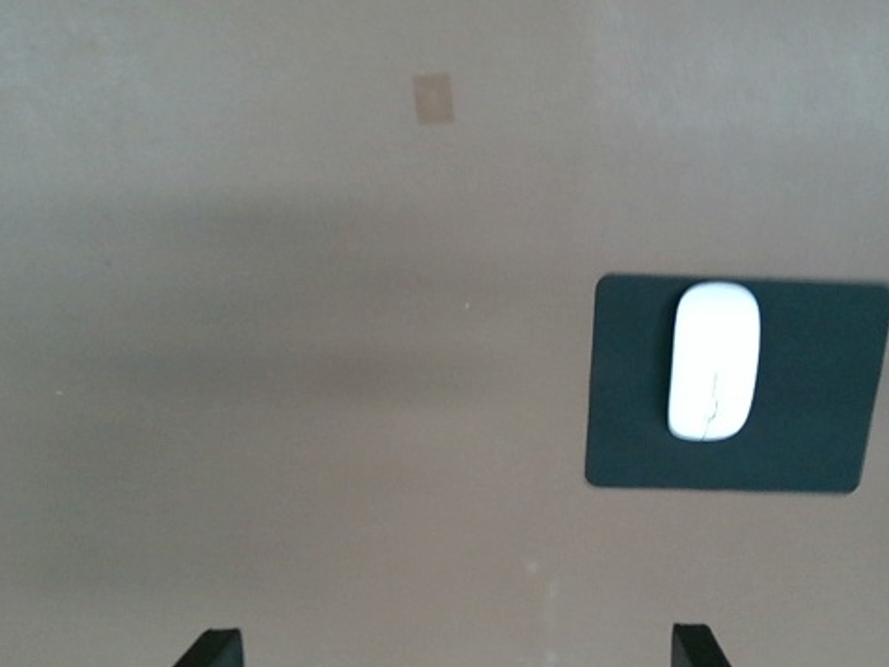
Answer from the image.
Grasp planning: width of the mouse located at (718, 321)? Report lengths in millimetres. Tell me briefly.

About 61 mm, judging by the image.

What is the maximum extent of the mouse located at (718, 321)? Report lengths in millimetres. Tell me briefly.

About 116 mm.

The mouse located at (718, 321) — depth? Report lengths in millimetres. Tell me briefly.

The camera is 502 mm from the mouse located at (718, 321).

